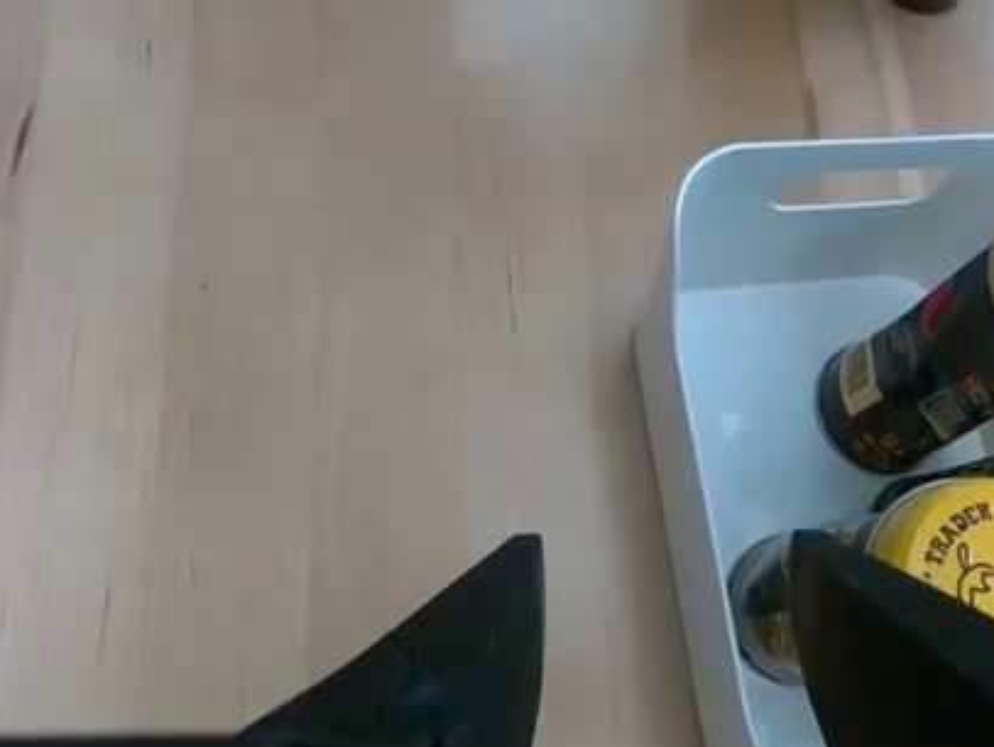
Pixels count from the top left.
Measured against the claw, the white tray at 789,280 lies right.
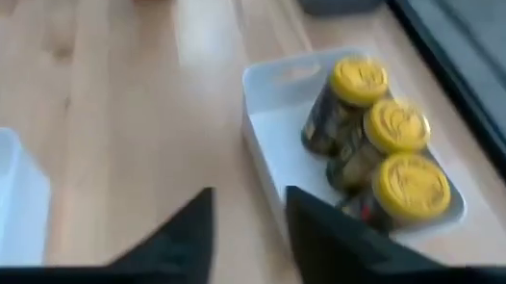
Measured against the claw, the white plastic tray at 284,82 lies right.
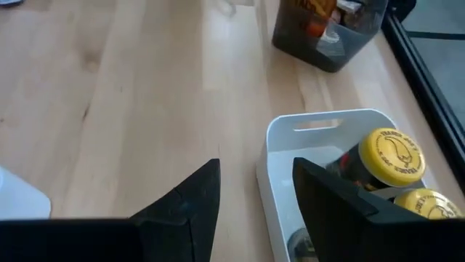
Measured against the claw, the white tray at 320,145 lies right.
